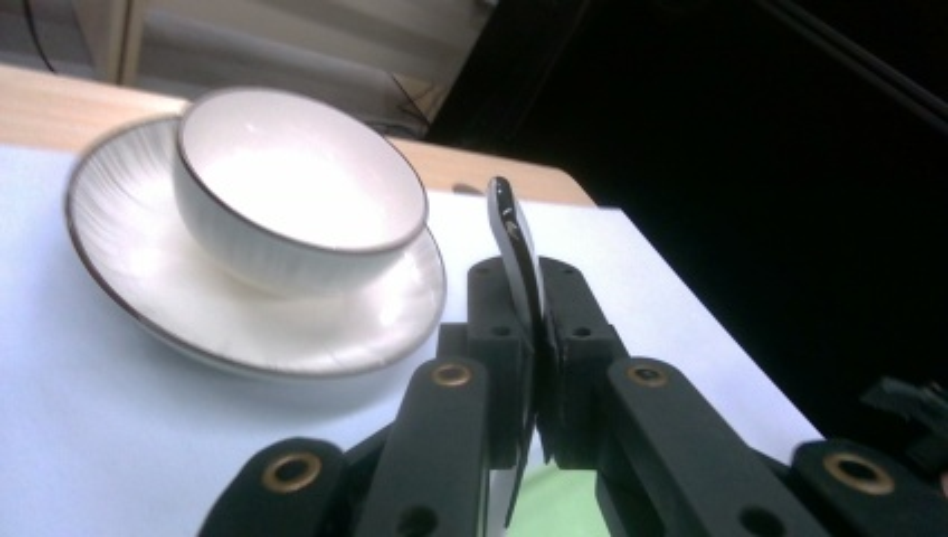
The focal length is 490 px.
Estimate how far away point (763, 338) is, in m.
0.958
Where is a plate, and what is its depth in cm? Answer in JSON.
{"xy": [256, 332], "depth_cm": 22.8}
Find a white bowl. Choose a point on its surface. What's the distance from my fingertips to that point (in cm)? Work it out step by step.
Where the fingertips would meet: pixel (515, 300), depth: about 11.4 cm
White bowl: pixel (300, 198), depth: about 23.7 cm
Ahead = object depth - fingertip depth = 23.7 - 11.4 = 12.3 cm
Right of the fingertips: about -9.4 cm
Down from the fingertips: about -4.2 cm
Straight-line distance = sqrt(ahead^2 + right^2 + down^2) = sqrt(12.3^2 + (-9.4)^2 + (-4.2)^2) = 16.0 cm
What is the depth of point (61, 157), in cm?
24.0
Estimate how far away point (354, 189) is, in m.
0.265
